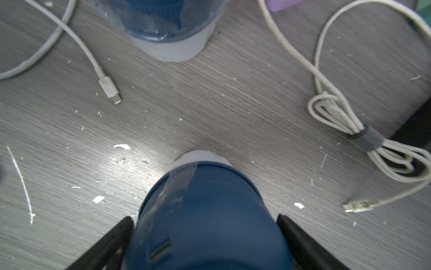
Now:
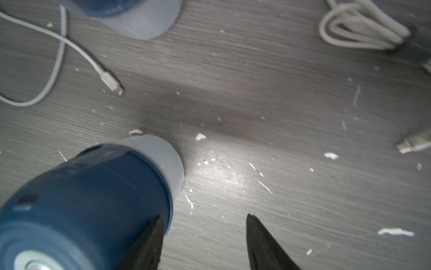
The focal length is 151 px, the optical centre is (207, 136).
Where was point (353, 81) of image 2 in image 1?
[323, 149]
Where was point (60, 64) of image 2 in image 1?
[47, 49]
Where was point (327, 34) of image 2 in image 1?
[312, 110]
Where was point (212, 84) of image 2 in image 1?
[215, 121]
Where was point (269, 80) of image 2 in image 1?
[264, 131]
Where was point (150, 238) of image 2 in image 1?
on the gripper
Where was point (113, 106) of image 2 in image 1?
[103, 113]
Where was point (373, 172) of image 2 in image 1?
[326, 223]
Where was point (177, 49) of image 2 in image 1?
[189, 80]
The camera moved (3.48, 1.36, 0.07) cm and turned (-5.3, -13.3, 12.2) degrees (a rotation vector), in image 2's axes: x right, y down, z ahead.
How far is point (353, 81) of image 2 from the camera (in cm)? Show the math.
Same point in image 1: (323, 149)
Lens distortion: small
Corrected for the turn = (323, 149) rotated by (5.3, 13.3, -12.2) degrees = (391, 101)
Disparity in x = 391 − 353 = 38 px
Pixels from centre = 391 − 207 = 184 px
Depth = (focal length × move right − pixels from centre × move ahead) / disparity = (151 × 3.48 − 184 × 0.07) / 38 = (525.48 − 12.88) / 38 = 512.6 / 38 = 13.5 cm
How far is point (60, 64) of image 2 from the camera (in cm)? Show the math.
Same point in image 1: (47, 49)
Lens distortion: small, but non-square pixels can throw off triangulation
Depth by eye ≈ 16.7 cm
